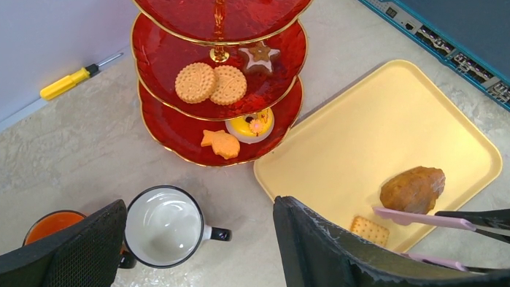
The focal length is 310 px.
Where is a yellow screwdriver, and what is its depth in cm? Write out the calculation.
Position in the image: (63, 85)
Opposite edges: (41, 97), (122, 52)
Size in pixels = √((122 − 41)² + (97 − 52)²) = 93 px
Actual size ≈ 14.4 cm
Distance = focal length × actual size / size in pixels = 310 × 14.4 / 93 = 48.0 cm
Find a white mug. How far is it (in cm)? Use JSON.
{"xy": [165, 231], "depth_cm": 42.7}
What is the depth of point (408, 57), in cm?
49.7
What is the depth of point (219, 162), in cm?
43.0
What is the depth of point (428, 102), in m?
0.471
